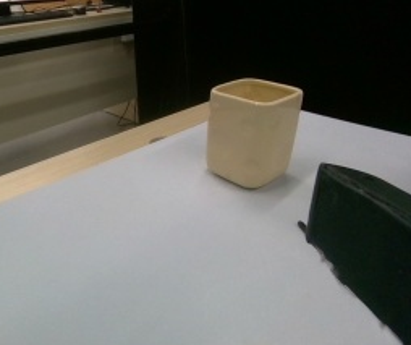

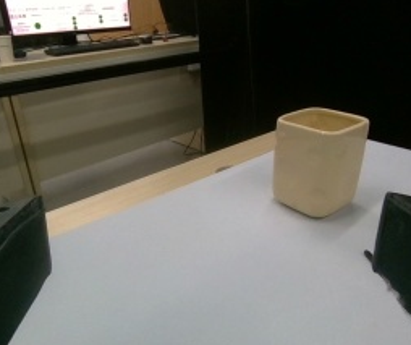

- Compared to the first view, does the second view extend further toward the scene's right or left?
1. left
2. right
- 1.
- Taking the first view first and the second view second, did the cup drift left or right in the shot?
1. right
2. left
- 1.
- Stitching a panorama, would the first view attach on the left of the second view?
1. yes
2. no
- 2.
